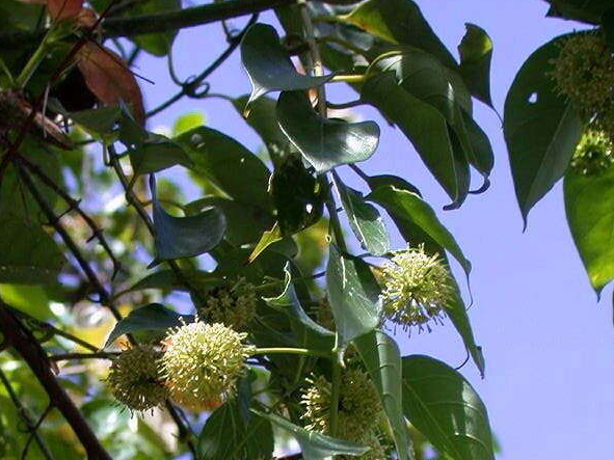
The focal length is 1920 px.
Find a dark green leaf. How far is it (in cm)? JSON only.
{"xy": [538, 129], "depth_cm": 65.4}
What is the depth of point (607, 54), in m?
0.625
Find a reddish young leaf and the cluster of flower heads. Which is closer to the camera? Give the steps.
Reddish young leaf: pixel (110, 78), depth ≈ 69.7 cm
Cluster of flower heads: pixel (181, 368), depth ≈ 53.6 cm
Depths: 53.6 < 69.7
Answer: cluster of flower heads
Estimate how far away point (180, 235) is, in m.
0.598
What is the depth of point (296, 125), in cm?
56.8
